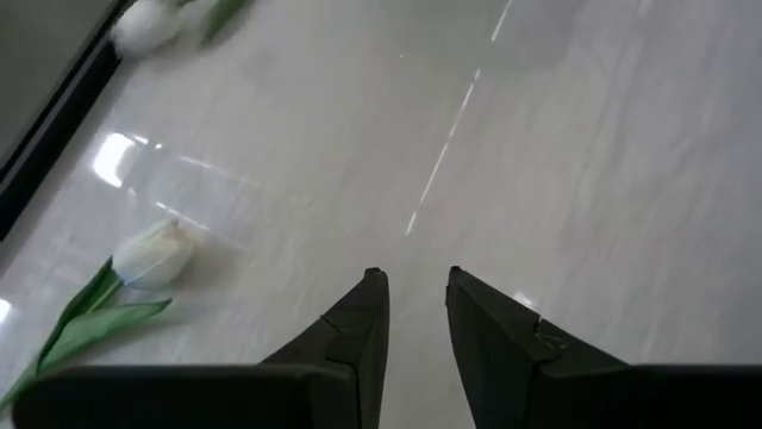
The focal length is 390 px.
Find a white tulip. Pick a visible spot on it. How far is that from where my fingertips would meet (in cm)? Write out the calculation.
Where the fingertips would meet: pixel (420, 285), depth ~ 11.0 cm
White tulip: pixel (151, 256), depth ~ 23.4 cm
Forward = object depth - fingertip depth = 23.4 - 11.0 = 12.4 cm
Right of the fingertips ~ -15.2 cm
Down from the fingertips ~ 0.4 cm
Total distance = sqrt(forward**2 + right**2 + down**2) = sqrt(12.4**2 + (-15.2)**2 + 0.4**2) = 19.6 cm
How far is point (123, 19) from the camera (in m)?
0.302
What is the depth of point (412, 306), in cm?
23.4
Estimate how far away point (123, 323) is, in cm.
23.3
